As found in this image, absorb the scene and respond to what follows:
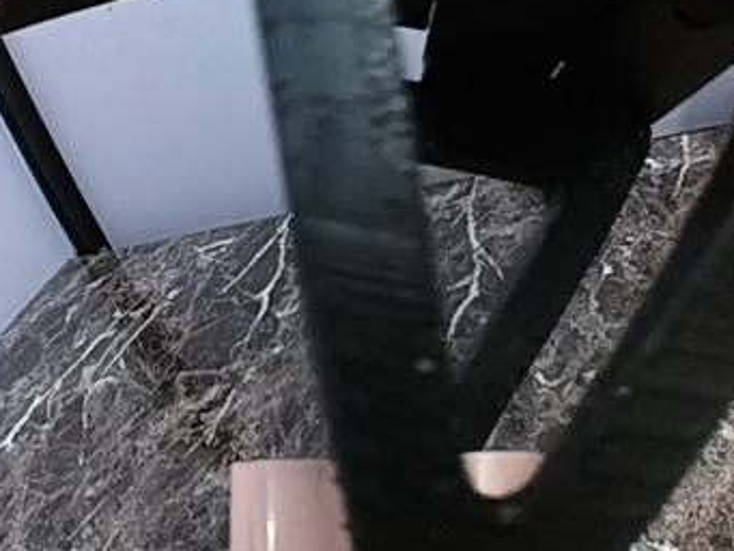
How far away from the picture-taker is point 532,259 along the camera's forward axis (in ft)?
0.420

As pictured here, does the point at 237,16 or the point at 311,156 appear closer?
the point at 311,156

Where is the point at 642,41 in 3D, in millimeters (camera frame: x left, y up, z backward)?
(-42, 35, -104)

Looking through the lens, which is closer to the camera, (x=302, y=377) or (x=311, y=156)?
(x=311, y=156)

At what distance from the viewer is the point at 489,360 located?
126mm

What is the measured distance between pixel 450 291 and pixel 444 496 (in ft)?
1.365

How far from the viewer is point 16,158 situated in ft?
2.526

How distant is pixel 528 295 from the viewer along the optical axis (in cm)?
12.7

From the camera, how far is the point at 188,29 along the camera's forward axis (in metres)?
0.667

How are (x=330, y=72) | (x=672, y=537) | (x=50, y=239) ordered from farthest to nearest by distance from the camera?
(x=50, y=239)
(x=672, y=537)
(x=330, y=72)

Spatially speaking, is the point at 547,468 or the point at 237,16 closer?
the point at 547,468

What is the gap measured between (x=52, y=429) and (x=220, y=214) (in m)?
0.347

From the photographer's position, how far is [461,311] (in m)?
0.447

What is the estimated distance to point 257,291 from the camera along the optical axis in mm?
560

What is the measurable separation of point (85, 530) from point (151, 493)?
47 mm

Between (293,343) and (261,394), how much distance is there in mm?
49

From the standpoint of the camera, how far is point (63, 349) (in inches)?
23.68

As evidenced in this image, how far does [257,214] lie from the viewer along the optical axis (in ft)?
2.541

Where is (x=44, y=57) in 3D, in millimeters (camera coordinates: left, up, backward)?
(355, 232, -730)

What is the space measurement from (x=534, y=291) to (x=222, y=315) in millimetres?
445

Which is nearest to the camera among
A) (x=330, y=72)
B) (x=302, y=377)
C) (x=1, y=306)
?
(x=330, y=72)

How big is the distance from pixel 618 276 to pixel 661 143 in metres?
0.164

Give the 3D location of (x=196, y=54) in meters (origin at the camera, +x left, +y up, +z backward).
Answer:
(0.166, 0.212, -0.682)
